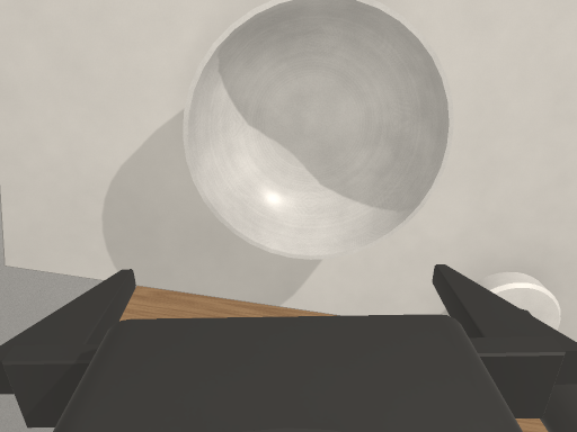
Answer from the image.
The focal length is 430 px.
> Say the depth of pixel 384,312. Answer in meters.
0.38
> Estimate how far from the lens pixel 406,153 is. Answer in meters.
0.30
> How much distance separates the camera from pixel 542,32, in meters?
0.29
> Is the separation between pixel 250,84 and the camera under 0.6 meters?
Yes
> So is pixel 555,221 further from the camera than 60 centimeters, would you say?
No
